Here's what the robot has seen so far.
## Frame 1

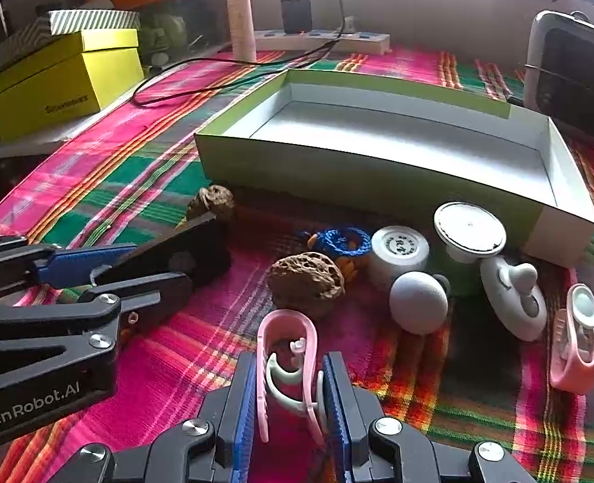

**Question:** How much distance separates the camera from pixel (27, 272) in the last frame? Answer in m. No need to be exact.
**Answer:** 0.12

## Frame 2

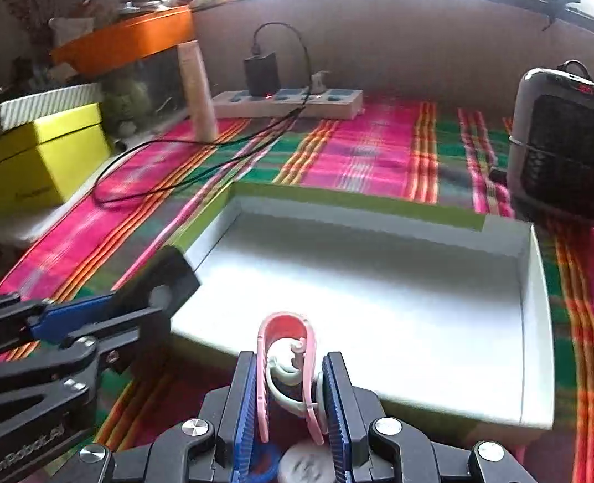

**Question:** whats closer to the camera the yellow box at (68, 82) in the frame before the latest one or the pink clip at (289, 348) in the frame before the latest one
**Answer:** pink clip

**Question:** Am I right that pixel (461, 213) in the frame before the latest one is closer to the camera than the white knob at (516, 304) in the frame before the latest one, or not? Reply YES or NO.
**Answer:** NO

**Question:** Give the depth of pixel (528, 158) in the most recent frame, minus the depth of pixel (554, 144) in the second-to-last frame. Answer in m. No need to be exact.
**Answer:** 0.04

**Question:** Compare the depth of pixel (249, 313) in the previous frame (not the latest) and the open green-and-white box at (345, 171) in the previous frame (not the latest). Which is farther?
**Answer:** open green-and-white box at (345, 171) in the previous frame (not the latest)

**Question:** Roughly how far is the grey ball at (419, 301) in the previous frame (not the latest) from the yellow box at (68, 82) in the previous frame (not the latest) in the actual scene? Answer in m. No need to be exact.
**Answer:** 0.51

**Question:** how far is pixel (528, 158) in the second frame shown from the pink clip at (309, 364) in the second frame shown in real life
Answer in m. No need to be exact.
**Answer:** 0.27

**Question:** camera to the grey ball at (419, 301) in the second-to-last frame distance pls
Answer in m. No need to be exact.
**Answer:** 0.12

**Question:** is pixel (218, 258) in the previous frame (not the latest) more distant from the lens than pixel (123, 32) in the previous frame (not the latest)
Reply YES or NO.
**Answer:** NO

